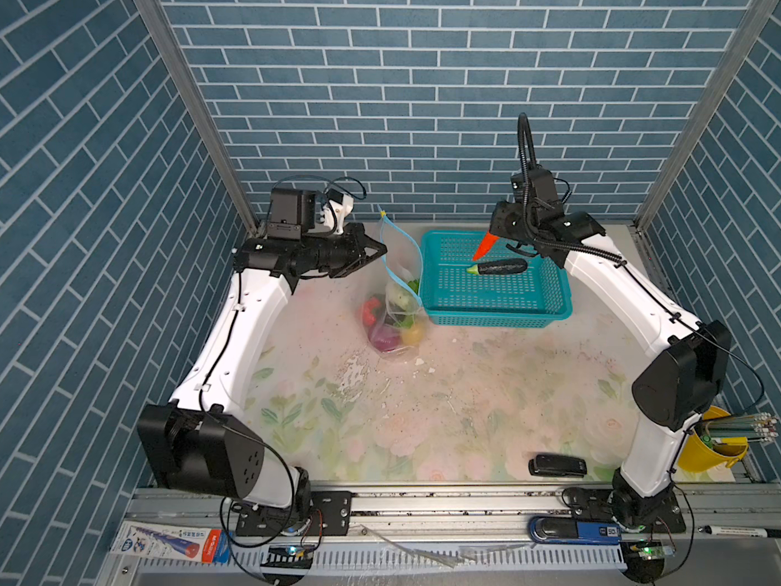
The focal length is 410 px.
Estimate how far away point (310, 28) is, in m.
0.847
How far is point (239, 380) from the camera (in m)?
0.450
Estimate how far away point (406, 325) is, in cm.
84.7
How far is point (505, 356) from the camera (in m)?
0.961
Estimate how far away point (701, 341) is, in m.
0.514
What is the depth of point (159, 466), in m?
0.426
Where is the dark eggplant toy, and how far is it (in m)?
(485, 269), 1.084 m
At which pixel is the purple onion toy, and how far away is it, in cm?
(385, 337), 91.8 cm
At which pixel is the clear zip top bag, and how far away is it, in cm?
(399, 324), 83.8 cm
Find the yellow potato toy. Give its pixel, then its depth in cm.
(415, 332), 91.2 cm
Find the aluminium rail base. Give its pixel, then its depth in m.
(154, 515), 0.758 m
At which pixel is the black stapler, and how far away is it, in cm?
(545, 465), 77.3 cm
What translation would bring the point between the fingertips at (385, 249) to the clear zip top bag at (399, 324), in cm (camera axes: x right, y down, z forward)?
2.1, 15.2, 7.4
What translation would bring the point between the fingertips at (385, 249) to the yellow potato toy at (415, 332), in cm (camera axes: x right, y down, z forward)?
5.0, 18.2, 14.8
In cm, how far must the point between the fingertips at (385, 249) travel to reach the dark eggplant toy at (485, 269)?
39.6
